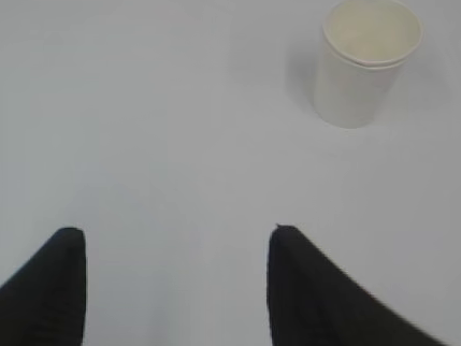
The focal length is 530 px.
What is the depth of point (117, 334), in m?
0.34
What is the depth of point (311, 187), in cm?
40.5
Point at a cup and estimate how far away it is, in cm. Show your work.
Position in the image: (372, 31)
Opposite edges: (320, 115), (392, 0)
Apparent size = √((392 - 320)² + (115 - 0)²) = 136 px
True size ≈ 10.3 cm
Depth = focal length × true size / apparent size = 530 × 10.3 / 136 = 40.1 cm
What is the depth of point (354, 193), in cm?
40.0
